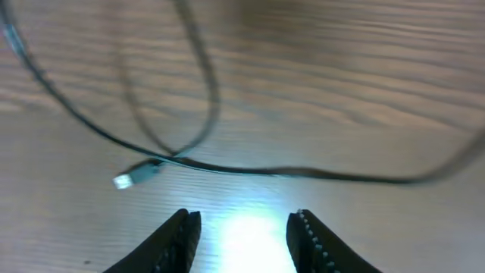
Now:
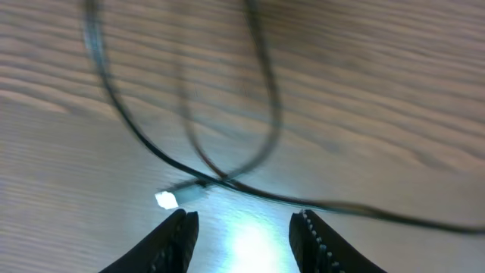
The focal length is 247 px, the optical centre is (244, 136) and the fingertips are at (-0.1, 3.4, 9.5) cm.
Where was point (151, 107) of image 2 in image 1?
[99, 97]
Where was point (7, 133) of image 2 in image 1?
out of view
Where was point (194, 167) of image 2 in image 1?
[146, 147]
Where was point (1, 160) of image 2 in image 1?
out of view
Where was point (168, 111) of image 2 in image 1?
[116, 98]
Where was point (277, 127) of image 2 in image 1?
[216, 102]
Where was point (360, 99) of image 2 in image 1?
[291, 70]
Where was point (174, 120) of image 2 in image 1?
[122, 106]
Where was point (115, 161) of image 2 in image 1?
[74, 151]
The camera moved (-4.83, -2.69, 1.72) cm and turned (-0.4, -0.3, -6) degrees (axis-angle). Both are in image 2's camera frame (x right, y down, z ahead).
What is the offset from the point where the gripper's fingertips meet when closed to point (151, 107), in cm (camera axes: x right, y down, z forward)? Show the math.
Match in image 1: (99, 97)
Lens distortion: small
Without the rotation = (99, 97) rotated by (0.4, 0.3, 6) degrees = (105, 80)
Shift in x = 105 − 151 = -46 px
Pixels from centre = 105 − 244 = -139 px
Depth = (focal length × move right − pixels from centre × move ahead) / shift = (247 × (-4.83) − (-139) × 1.72) / (-46) = (-1193.01 − (-239.08)) / (-46) = -953.93 / (-46) = 20.7 cm
Right of the camera = (x − centre x) × depth / focal length = (151 − 244) × 20.7 / 247 = -7.8 cm
Down from the camera = (y − centre y) × depth / focal length = (107 − 136) × 20.7 / 247 = -2.4 cm
From the fingertips = (right, down, depth) − fingertips = (-7.8, -2.4, 20.7) − (-0.1, 3.4, 9.5) = (-7.7, -5.8, 11.2) cm
If I closed now, would that point be between the fingertips? no
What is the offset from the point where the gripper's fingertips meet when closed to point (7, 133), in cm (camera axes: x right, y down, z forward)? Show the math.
Match in image 1: out of view, so can't triangulate
Depth ≈ 21.5 cm
Right of the camera ≈ -20.8 cm
Down from the camera ≈ -0.3 cm
From the fingertips = (right, down, depth) − fingertips = (-20.8, -0.3, 21.5) − (-0.1, 3.4, 9.5) = (-20.7, -3.7, 12.0) cm
If I closed now, would that point be between the fingertips? no
